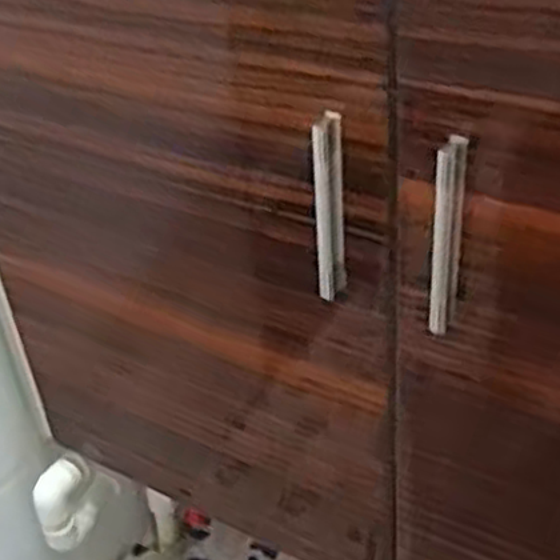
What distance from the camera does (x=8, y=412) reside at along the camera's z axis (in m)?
0.80

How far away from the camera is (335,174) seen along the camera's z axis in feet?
1.51

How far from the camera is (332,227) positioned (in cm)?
48.0

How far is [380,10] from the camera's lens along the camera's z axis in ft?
1.33

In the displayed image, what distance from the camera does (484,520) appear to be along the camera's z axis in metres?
1.01

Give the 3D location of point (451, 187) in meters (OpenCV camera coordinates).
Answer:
(0.080, -0.043, 0.424)

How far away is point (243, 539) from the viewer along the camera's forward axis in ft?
3.52

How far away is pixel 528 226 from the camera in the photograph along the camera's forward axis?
0.46 metres

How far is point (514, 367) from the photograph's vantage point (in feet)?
1.77

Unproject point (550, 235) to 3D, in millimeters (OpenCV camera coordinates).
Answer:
(138, -22, 461)

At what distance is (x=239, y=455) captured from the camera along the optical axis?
118.3 cm
